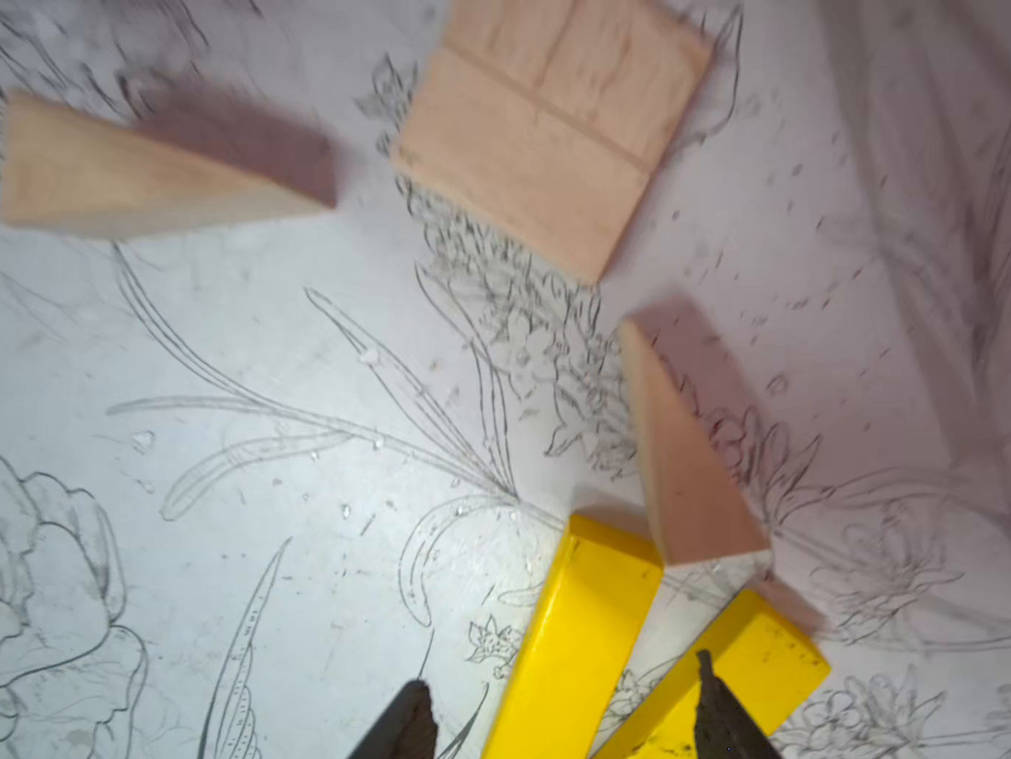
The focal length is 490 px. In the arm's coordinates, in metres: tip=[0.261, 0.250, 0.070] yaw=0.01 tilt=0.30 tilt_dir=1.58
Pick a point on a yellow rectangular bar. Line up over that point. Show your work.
Yellow rectangular bar: pixel (606, 570)
Spot straight below the gripper: (567, 586)
Gap right in the image ≈ 0.012 m
Gap up in the image ≈ 0.005 m
Image right, in the arm's axes = (cos(yaw), sin(yaw)) = (cos(0.01), sin(0.01)) = (1.000, 0.010)
Image up, in the arm's axes = (-sin(yaw), cos(yaw)) = (-0.010, 1.000)
Move = gap right × image right + gap up × image up = 0.012 × (1.000, 0.010) + 0.005 × (-0.010, 1.000) = (0.012, 0.005) m
New position = tip + move = (0.261, 0.250) + (0.012, 0.005) = (0.273, 0.255) m
Length of the move = √(0.012² + 0.005²) = 0.013 m
Already lined up (within 0.02 m)? 0.013 < 0.02, so yes
